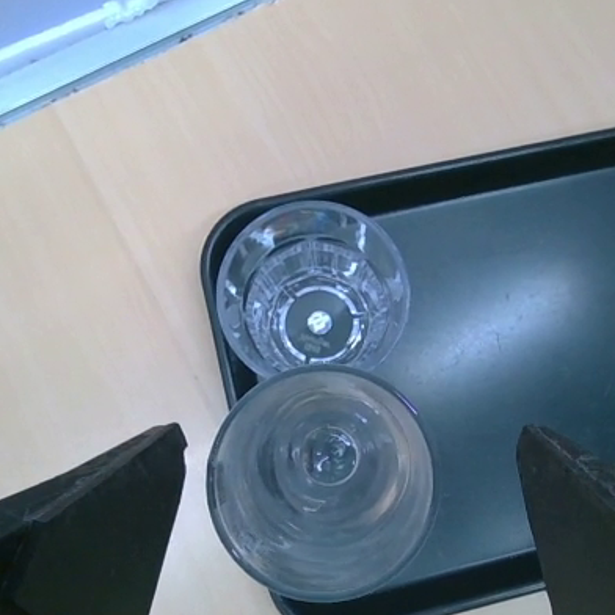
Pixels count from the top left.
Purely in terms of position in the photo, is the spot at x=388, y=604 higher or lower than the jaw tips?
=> lower
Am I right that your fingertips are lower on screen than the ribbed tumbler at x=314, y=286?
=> yes
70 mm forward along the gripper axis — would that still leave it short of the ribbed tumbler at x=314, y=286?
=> yes
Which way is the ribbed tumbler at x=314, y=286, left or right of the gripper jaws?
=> left
